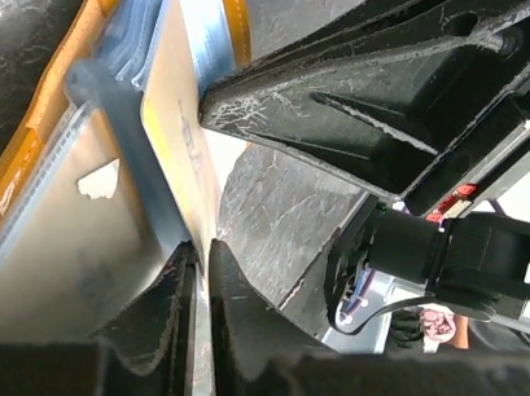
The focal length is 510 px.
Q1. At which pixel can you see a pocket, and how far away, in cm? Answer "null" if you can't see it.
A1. (122,51), 12.2 centimeters

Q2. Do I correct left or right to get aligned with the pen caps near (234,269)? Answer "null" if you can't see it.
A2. null

